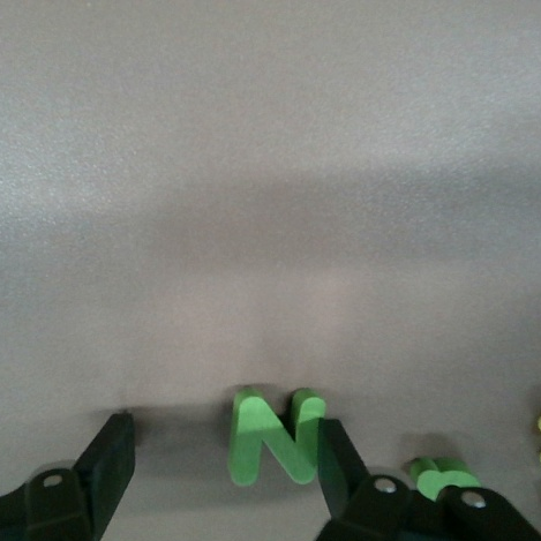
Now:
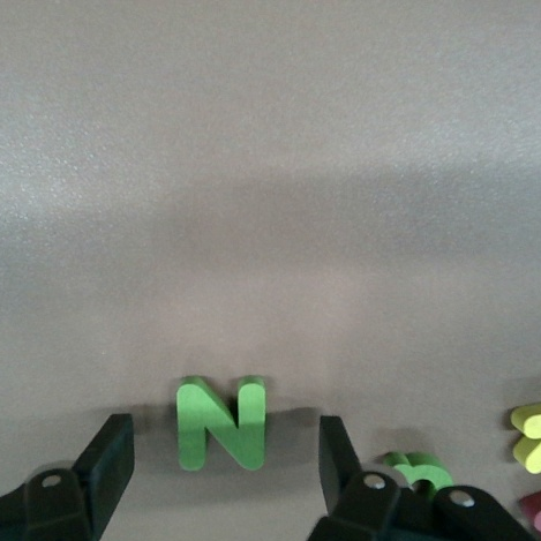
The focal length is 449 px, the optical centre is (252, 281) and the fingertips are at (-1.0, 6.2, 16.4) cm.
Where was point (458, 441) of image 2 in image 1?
[485, 446]
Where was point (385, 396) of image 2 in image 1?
[411, 401]
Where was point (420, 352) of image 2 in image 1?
[446, 356]
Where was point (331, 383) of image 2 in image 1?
[351, 386]
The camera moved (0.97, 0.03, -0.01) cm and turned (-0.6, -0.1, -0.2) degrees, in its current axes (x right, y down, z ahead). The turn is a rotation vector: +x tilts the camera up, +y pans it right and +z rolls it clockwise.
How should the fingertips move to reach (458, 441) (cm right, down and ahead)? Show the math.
Match in image 1: (485, 446)
Lens distortion: small
With the camera's turn undone = (485, 446) rotated by (0.6, 0.1, 0.2) degrees = (485, 442)
Disparity in x = 485 - 458 = 27 px
Pixels from centre = 485 - 252 = 233 px
Depth = (focal length · move right - pixels from centre · move ahead) / disparity = (449 · 0.97 - 233 · (-0.01)) / 27 = (435.53 - (-2.33)) / 27 = 437.86 / 27 = 16.2 cm
Right of the camera = (x - centre x) · depth / focal length = (458 - 252) · 16.2 / 449 = 7.4 cm
Down from the camera = (y - centre y) · depth / focal length = (441 - 281) · 16.2 / 449 = 5.8 cm
Offset = (right, down, depth) - fingertips = (7.4, 5.8, 16.2) - (-1.0, 6.2, 16.4) = (8.4, -0.4, -0.2) cm
Is that point where the fingertips would close? no
